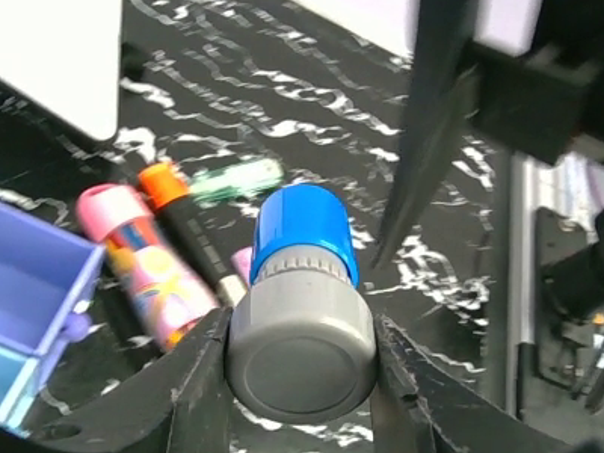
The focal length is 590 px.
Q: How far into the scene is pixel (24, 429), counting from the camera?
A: approximately 35.4 cm
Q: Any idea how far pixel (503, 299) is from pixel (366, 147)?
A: approximately 20.0 cm
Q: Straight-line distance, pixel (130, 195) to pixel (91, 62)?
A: approximately 11.5 cm
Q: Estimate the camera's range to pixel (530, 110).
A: approximately 21.7 cm
